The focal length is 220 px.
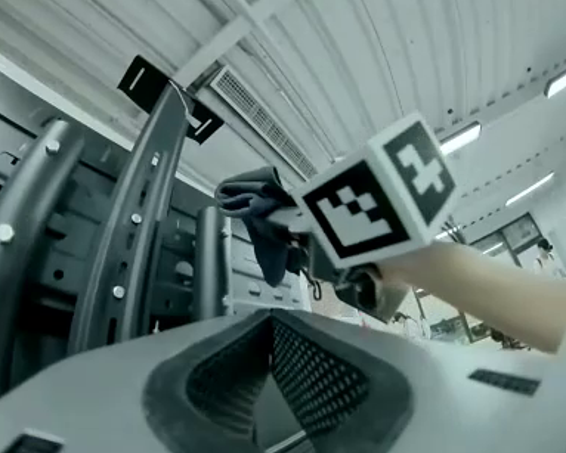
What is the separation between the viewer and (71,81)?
899 mm

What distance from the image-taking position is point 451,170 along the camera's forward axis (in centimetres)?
12.4

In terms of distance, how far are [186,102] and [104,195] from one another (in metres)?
0.30

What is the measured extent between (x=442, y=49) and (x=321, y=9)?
1.04m

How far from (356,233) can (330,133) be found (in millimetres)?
1901

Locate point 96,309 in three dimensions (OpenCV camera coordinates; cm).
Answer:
(-16.6, 8.1, 16.1)

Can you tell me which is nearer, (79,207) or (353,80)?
(79,207)

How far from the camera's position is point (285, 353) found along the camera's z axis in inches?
3.89

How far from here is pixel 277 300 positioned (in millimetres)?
401

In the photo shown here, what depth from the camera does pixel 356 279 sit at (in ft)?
0.58

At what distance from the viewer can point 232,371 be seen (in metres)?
0.08

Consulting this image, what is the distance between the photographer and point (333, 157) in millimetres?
2055

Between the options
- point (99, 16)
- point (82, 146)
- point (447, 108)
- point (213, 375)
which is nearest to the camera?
point (213, 375)

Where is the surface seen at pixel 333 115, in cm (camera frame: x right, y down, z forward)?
(42.2, -89.2, 166.3)

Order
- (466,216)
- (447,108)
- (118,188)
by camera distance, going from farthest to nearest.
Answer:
(466,216)
(447,108)
(118,188)

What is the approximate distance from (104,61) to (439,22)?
7.838 feet

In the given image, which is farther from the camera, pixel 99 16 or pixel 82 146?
pixel 99 16

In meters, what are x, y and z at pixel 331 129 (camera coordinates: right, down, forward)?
(0.427, -0.822, 1.773)

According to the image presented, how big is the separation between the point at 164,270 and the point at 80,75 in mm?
1782

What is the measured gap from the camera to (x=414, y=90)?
152.1 centimetres

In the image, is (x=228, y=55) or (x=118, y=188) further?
(x=228, y=55)

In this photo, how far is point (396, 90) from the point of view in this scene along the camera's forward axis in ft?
4.97

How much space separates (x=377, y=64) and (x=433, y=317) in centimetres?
468.9
